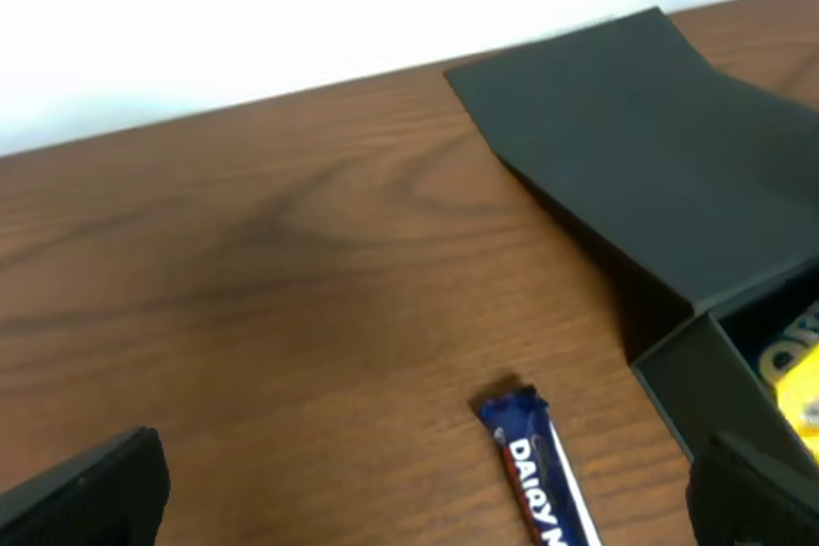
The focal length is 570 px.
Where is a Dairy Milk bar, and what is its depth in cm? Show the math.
Location: (541, 495)
Opposite edges: (519, 499), (572, 475)
Size in the image = √((572 − 519)² + (499 − 475)²) = 58 px
True size ≈ 2.9 cm
Distance from the camera = focal length × true size / size in the image = 570 × 2.9 / 58 = 28.5 cm
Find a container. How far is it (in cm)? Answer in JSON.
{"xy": [701, 134], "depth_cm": 38.3}
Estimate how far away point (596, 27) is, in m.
0.463
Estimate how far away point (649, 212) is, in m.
0.325
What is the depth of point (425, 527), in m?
0.282
